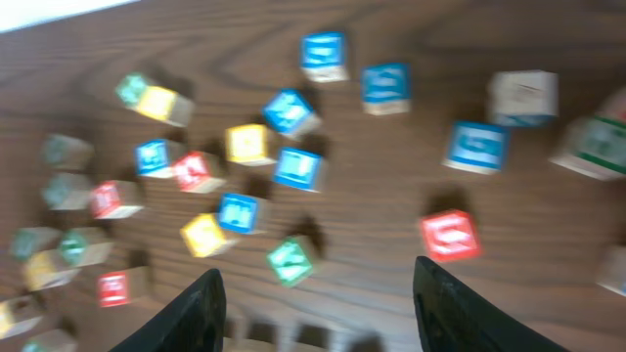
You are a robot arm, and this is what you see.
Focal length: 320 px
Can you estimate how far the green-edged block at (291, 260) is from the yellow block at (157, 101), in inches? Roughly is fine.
8

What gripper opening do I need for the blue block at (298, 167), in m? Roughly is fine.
0.04

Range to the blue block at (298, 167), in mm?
260

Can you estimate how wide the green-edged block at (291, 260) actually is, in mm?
31

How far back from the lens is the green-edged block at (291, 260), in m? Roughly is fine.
0.25

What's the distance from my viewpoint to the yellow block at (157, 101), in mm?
311

